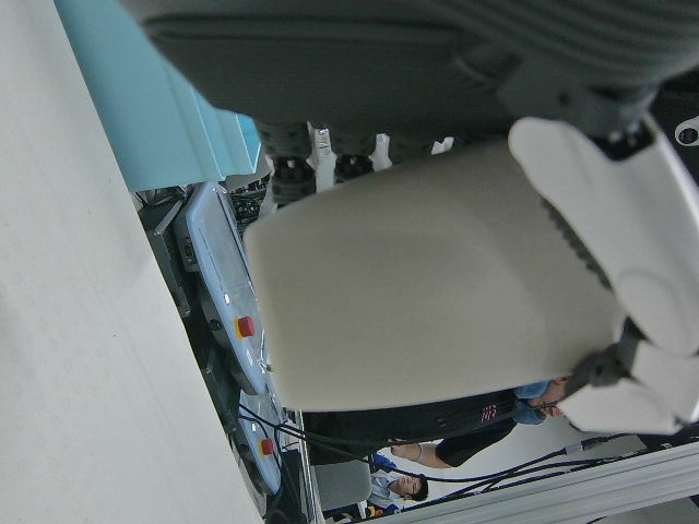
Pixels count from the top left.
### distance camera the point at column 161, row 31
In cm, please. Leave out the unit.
7.9

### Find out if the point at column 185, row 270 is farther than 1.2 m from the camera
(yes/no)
no

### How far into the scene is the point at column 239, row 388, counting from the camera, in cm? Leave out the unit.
76.3

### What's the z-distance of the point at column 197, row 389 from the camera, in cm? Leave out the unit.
54.3

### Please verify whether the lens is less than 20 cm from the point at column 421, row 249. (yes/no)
yes

